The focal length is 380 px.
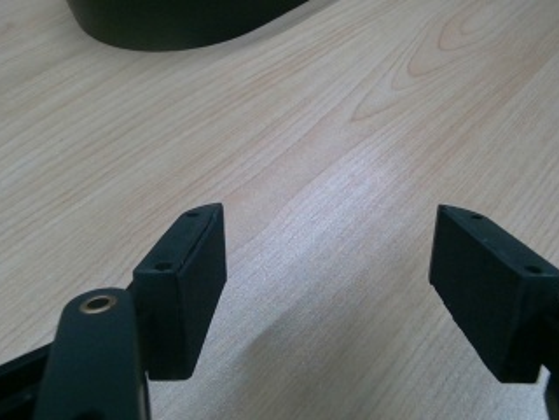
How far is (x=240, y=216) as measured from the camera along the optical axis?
0.149m

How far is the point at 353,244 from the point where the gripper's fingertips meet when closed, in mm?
29

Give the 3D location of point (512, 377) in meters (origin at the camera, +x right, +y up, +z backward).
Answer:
(0.045, -0.032, -0.070)

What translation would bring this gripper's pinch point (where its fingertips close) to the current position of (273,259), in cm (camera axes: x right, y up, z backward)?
(-1.6, -1.0, -2.4)

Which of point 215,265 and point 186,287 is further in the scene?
point 215,265

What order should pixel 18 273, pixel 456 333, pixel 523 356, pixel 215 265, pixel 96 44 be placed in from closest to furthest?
pixel 523 356 < pixel 215 265 < pixel 456 333 < pixel 18 273 < pixel 96 44

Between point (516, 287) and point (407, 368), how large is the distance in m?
0.057

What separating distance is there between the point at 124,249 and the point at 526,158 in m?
0.167

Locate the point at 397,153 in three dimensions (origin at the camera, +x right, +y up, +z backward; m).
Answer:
(0.051, 0.025, -0.163)

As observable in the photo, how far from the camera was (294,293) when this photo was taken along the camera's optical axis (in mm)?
129

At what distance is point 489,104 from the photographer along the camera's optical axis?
0.578ft

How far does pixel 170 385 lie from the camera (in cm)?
11.5

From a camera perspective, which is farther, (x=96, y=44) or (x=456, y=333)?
(x=96, y=44)

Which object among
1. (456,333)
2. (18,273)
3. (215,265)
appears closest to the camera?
(215,265)

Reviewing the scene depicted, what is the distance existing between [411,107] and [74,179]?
0.513 ft

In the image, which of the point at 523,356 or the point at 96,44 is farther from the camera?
the point at 96,44

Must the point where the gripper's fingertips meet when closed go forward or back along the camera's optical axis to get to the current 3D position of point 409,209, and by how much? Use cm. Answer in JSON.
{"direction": "forward", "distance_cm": 3.2}

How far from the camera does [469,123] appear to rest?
0.170 m

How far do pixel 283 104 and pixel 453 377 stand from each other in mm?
136

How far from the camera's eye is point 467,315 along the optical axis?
3.24 inches

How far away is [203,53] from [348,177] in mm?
120

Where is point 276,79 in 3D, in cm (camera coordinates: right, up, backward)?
(-0.1, 6.8, -19.8)

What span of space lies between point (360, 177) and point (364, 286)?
0.048m

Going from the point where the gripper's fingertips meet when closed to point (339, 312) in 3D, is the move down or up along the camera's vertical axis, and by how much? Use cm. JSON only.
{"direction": "down", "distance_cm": 2.6}

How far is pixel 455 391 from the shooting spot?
4.25 inches

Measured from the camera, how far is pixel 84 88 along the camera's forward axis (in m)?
0.205

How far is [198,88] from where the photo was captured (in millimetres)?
198
